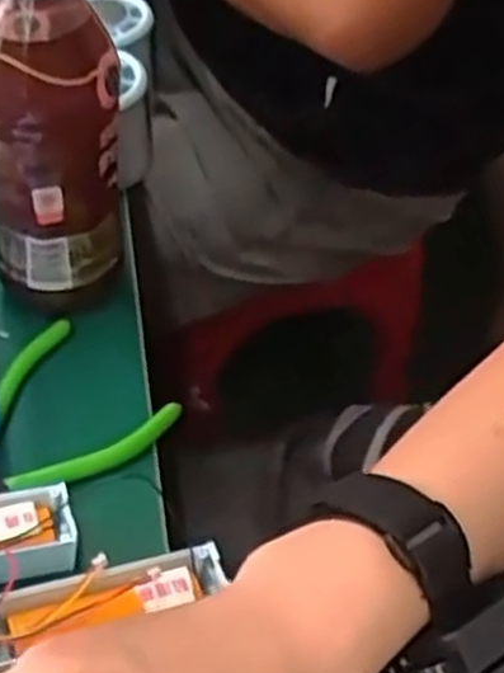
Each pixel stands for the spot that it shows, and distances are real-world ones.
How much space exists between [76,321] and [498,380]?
195 millimetres

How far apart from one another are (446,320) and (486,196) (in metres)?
0.15

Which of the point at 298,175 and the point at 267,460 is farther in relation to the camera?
the point at 298,175

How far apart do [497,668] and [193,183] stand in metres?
0.49

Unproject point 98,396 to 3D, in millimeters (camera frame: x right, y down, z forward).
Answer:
(-73, 29, 435)

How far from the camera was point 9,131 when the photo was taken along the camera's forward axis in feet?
1.15

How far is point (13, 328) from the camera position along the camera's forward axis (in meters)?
0.44

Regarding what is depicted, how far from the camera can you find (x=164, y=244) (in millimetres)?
736

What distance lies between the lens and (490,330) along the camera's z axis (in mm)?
1180

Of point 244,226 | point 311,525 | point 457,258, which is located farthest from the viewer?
point 457,258

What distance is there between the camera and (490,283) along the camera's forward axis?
114.5 cm

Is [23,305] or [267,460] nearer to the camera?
[23,305]

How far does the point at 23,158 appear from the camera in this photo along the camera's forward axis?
36.3 centimetres

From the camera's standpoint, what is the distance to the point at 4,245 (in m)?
0.42

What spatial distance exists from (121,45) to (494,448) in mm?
302

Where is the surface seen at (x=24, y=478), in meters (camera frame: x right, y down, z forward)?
(-0.094, 0.059, 0.376)

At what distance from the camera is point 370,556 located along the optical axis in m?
0.30

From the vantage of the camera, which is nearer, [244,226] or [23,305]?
[23,305]

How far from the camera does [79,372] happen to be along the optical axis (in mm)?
437

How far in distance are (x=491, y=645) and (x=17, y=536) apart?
0.17 metres

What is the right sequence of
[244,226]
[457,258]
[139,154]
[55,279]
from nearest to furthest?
[55,279]
[139,154]
[244,226]
[457,258]

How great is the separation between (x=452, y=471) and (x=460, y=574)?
0.145 ft

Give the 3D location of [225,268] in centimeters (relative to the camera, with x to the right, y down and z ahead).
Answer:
(-2.2, -5.5, 75.6)
